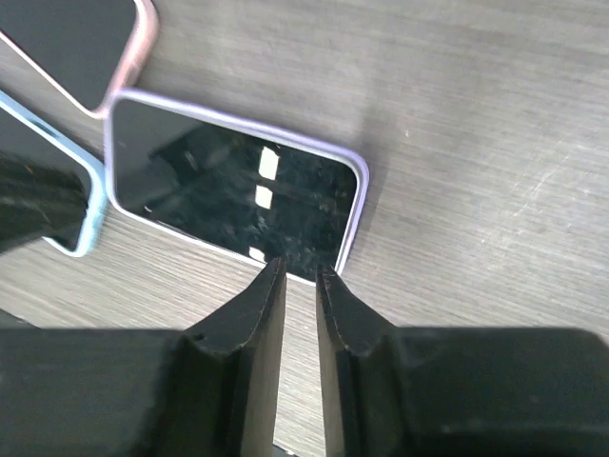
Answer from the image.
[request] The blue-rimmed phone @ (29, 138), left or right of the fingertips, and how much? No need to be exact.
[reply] left by 17cm
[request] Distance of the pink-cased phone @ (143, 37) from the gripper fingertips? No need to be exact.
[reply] 15cm
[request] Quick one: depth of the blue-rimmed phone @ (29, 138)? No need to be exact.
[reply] 23cm
